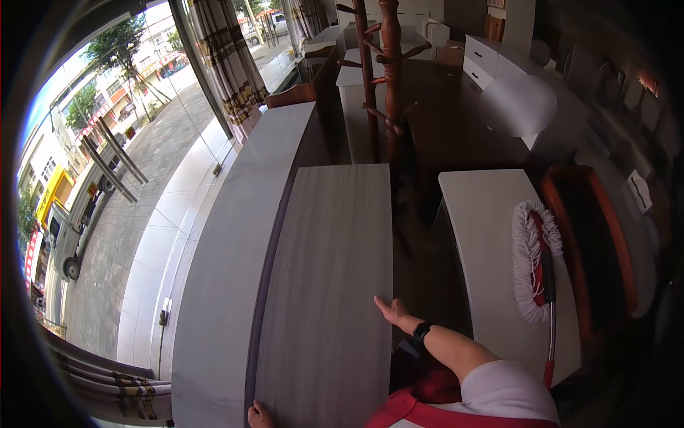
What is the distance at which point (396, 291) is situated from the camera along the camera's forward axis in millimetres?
1401

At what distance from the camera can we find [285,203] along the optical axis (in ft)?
2.77

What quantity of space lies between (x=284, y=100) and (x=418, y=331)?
4.569 feet

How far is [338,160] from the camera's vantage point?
1612mm

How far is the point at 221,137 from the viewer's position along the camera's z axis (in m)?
2.25

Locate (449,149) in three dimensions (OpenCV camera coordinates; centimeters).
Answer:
(70.3, -40.4, 141.8)

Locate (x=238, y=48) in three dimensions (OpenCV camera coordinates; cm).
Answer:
(-102.9, -145.0, 143.4)

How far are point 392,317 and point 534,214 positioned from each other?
0.62 m

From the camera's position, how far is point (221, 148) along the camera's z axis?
2077 mm

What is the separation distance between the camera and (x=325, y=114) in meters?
1.30

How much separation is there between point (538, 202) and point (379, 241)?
0.65m

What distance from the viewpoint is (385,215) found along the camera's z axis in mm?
741

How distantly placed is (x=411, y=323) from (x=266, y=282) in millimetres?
465

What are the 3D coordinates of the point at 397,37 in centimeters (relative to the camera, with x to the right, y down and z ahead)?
(14.1, -51.6, 51.7)

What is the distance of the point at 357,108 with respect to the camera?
1146mm

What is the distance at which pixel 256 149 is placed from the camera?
2293 millimetres
